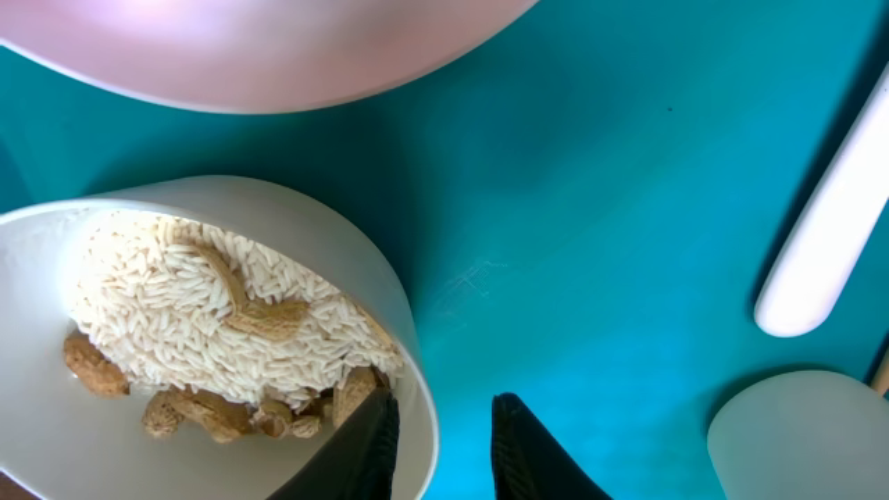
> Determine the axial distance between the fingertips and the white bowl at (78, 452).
About 2.0 centimetres
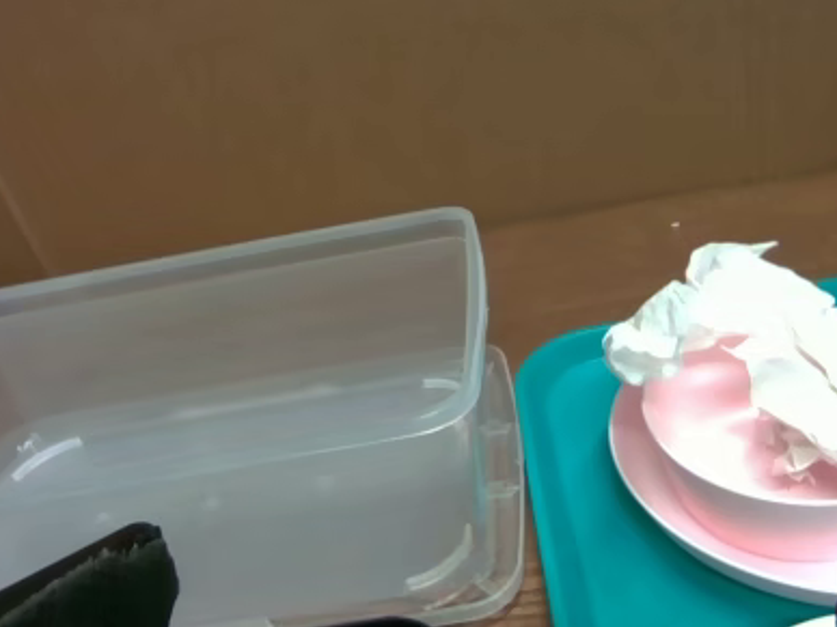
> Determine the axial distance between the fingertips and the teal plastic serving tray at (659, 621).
About 11.3 centimetres
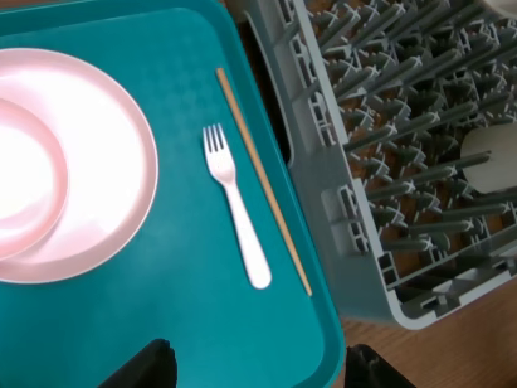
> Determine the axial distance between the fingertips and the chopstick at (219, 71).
About 34.7 centimetres
